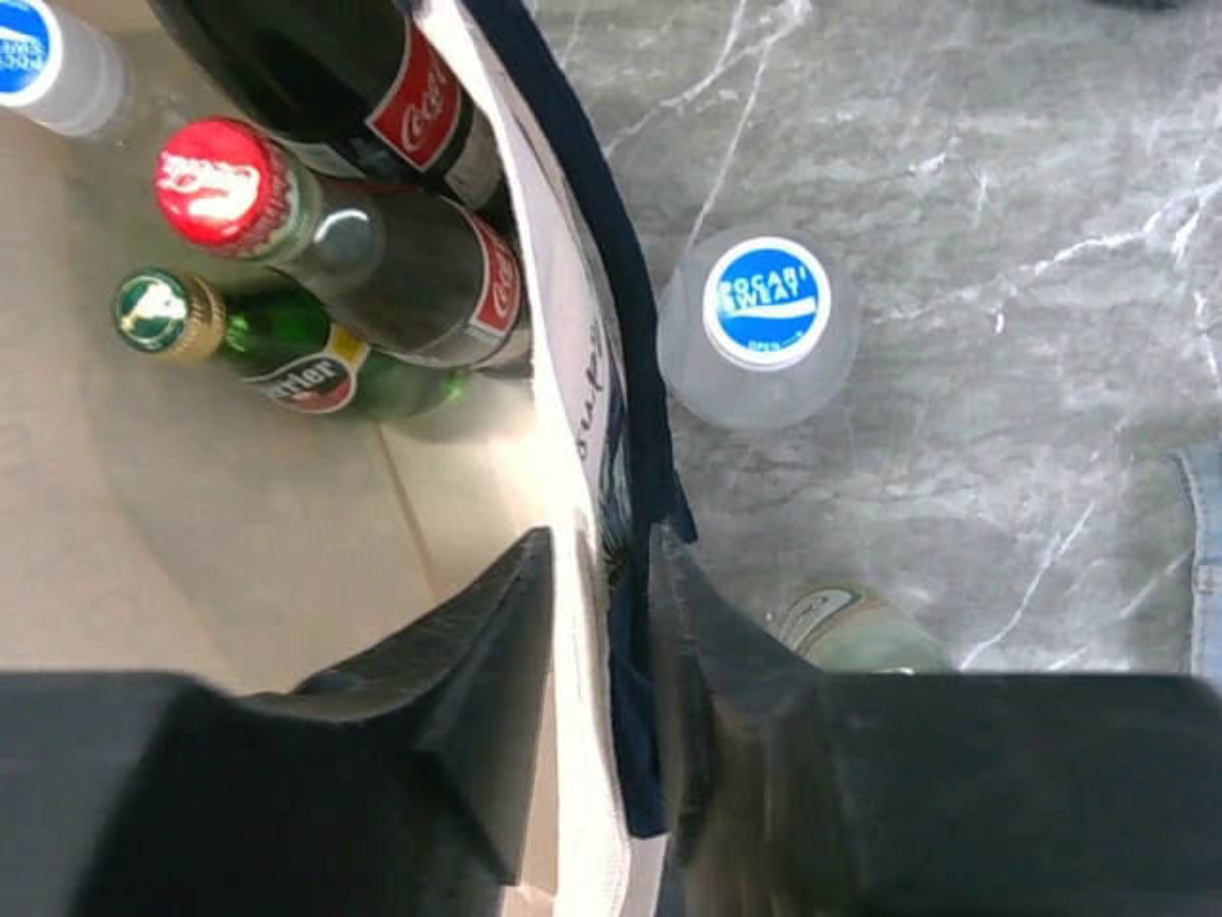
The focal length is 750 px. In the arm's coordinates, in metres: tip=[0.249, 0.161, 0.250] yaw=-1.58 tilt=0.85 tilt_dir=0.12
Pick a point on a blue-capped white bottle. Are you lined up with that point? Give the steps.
Blue-capped white bottle: at (757, 310)
Going straight down, the gripper lands at: (598, 547)
Error right in the picture ≈ 0.031 m
Error up in the picture ≈ 0.051 m
Picture right, in the arm's axes = (cos(yaw), sin(yaw)) = (cos(-1.58), sin(-1.58)) = (-0.009, -1.000)
Picture up, in the arm's axes = (-sin(yaw), cos(yaw)) = (1.000, -0.009)
Move = error right × picture right + error up × picture up = 0.031 × (-0.009, -1.000) + 0.051 × (1.000, -0.009) = (0.051, -0.031) m
New position = tip + move = (0.249, 0.161) + (0.051, -0.031) = (0.300, 0.130) m
Length of the move = √(0.051² + (-0.031)²) = 0.060 m
Lined up (within 0.02 m)? 0.060 ≥ 0.02, so no
